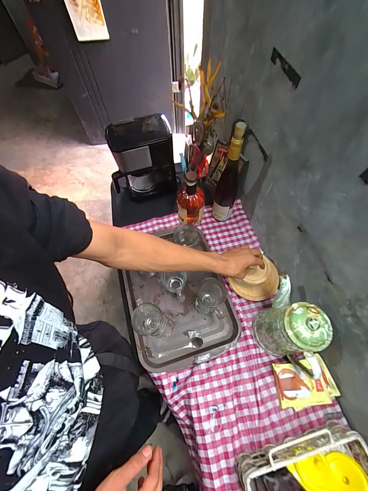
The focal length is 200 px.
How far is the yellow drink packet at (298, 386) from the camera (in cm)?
50.3
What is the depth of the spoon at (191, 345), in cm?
58.3
